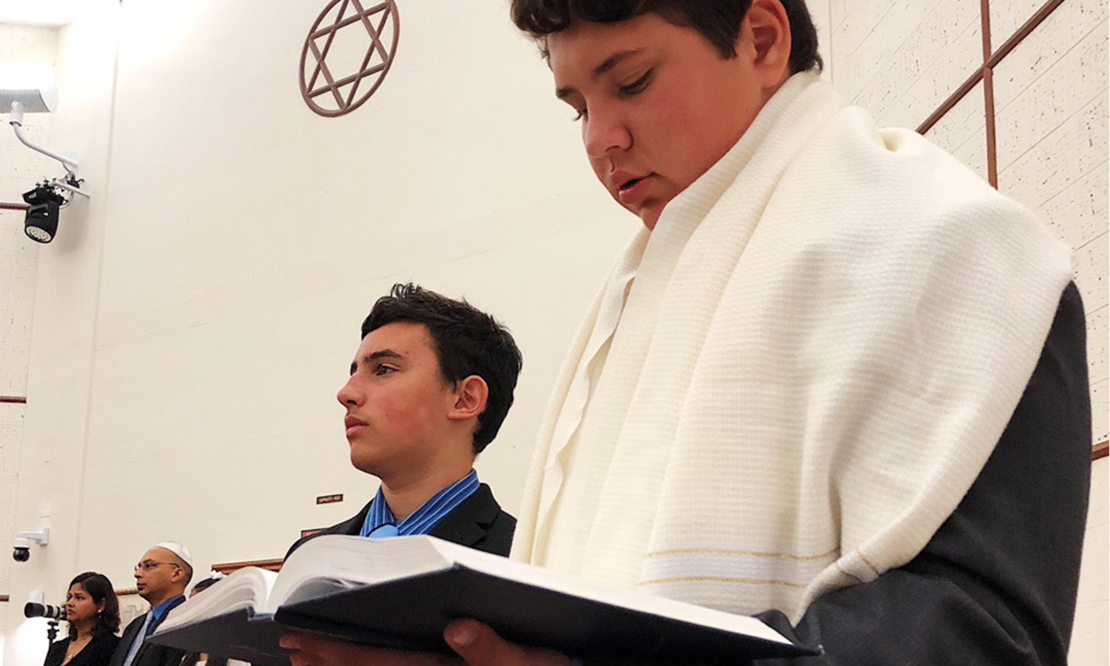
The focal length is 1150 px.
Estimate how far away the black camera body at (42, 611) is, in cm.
784.4
